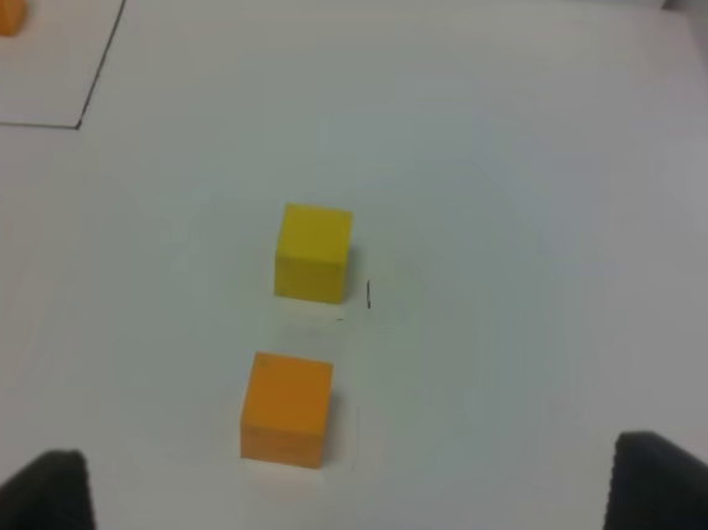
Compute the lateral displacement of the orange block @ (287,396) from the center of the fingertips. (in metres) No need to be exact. left: 0.01 metres
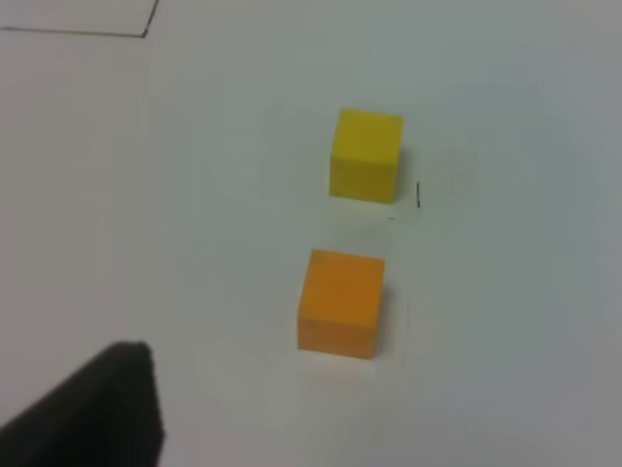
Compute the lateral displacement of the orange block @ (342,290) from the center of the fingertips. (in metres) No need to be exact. left: 0.01 metres
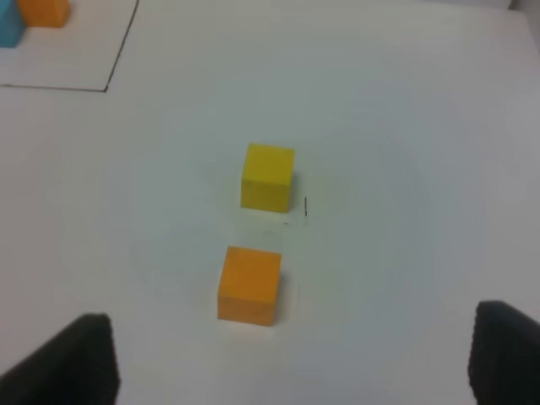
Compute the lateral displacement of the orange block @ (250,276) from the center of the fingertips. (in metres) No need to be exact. left: 0.01 metres
